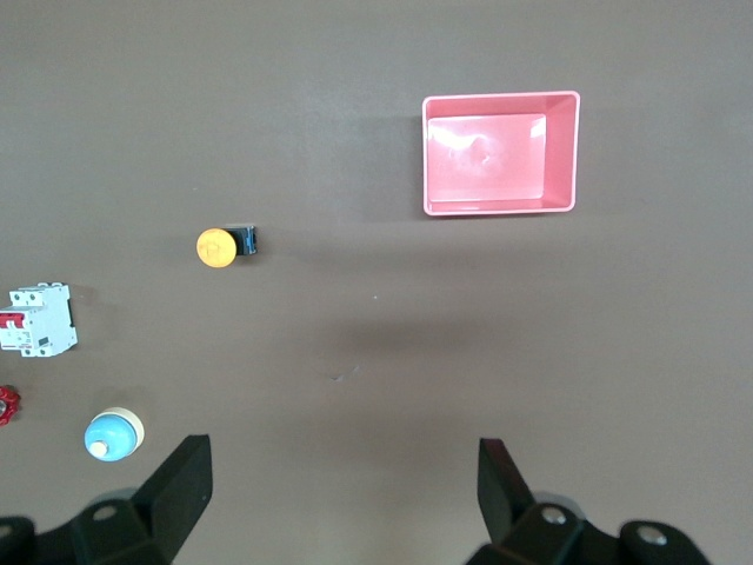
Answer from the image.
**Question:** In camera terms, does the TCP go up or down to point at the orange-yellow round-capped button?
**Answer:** up

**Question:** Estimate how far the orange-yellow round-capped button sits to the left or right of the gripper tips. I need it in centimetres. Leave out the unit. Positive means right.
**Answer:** -15

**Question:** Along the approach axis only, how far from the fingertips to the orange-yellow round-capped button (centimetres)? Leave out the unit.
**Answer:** 29

